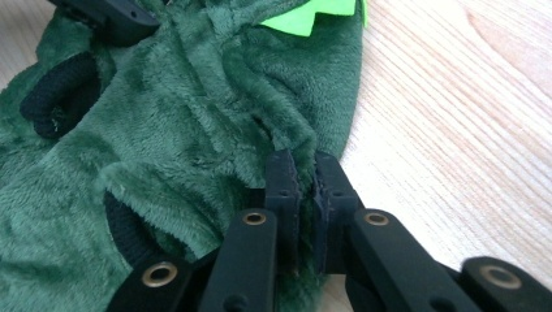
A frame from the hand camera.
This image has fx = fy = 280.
depth to the green fleece located at 182,130: 9.9 centimeters
distance from camera to point 77,191: 9.1 centimeters
point 111,193 distance from viewpoint: 8.5 centimeters
distance camera to point 384,83: 12.3 centimeters
point 155,85 distance to camera: 11.1 centimeters
farther item, point 264,241 vs point 461,57: point 461,57
point 461,57 to the green fleece located at 182,130 straight line: 11.9 centimeters
point 311,46 z distance from camera: 10.8 centimeters
